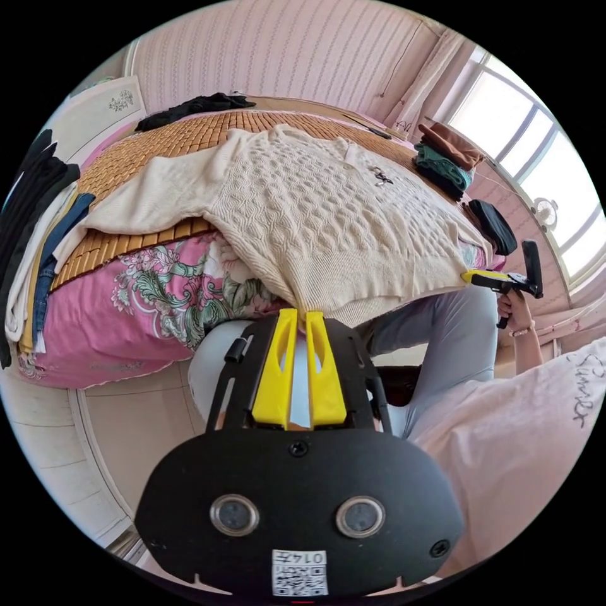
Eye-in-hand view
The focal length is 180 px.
| point x=435, y=413 camera depth | 11.9 inches |
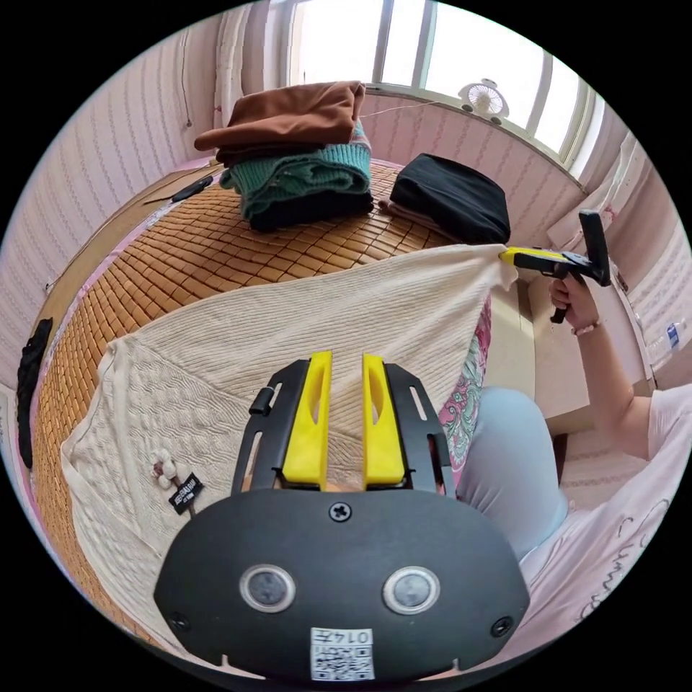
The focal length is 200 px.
| point x=386, y=435 camera depth | 2.9 inches |
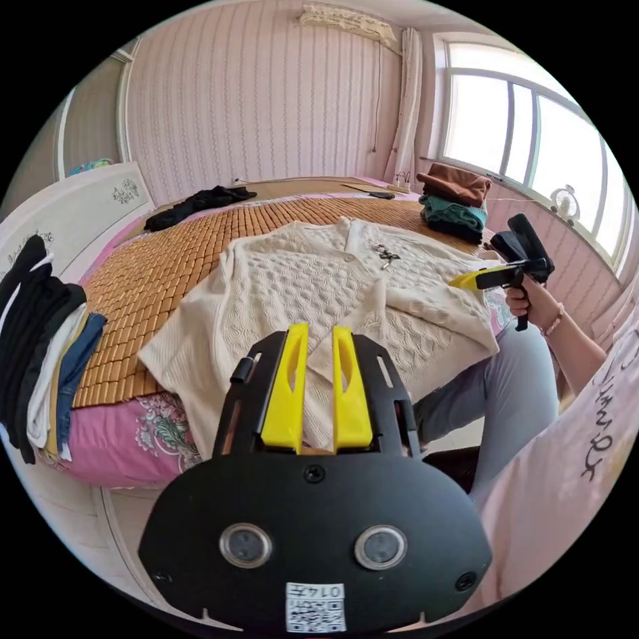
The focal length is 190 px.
| point x=417, y=396 camera depth | 10.4 inches |
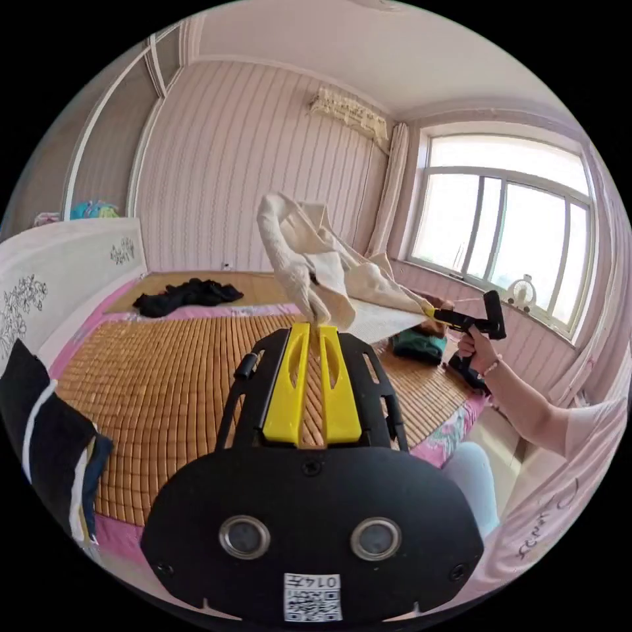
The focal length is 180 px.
| point x=403, y=274 camera depth | 95.0 inches |
